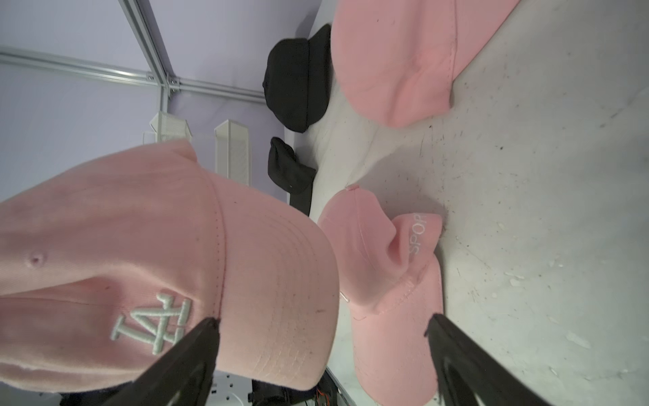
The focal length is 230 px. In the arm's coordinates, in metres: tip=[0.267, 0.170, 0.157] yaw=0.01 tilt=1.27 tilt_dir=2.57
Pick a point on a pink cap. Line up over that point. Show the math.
Pink cap: at (388, 265)
Spot straight below the gripper: (536, 293)
Error right in the image ≈ -0.070 m
Error up in the image ≈ 0.008 m
Image right, in the arm's axes = (cos(yaw), sin(yaw)) = (cos(0.01), sin(0.01)) = (1.000, 0.010)
Image up, in the arm's axes = (-sin(yaw), cos(yaw)) = (-0.010, 1.000)
Move = error right * image right + error up * image up = -0.070 * (1.000, 0.010) + 0.008 * (-0.010, 1.000) = (-0.070, 0.007) m
New position = tip + move = (0.267, 0.170) + (-0.070, 0.007) = (0.197, 0.177) m
Distance to move = sqrt((-0.070)^2 + 0.007^2) = 0.070 m
Lined up to begin with (within 0.02 m)? 0.070 >= 0.02, so no
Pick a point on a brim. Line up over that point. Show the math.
Brim: at (393, 361)
Spot straight below the gripper: (536, 293)
Error right in the image ≈ -0.120 m
Error up in the image ≈ -0.096 m
Image right, in the arm's axes = (cos(yaw), sin(yaw)) = (cos(0.01), sin(0.01)) = (1.000, 0.010)
Image up, in the arm's axes = (-sin(yaw), cos(yaw)) = (-0.010, 1.000)
Move = error right * image right + error up * image up = -0.120 * (1.000, 0.010) + (-0.096) * (-0.010, 1.000) = (-0.119, -0.097) m
New position = tip + move = (0.267, 0.170) + (-0.119, -0.097) = (0.148, 0.073) m
Distance to move = sqrt((-0.119)^2 + (-0.097)^2) = 0.154 m
Lined up to begin with (within 0.02 m)? 0.154 >= 0.02, so no
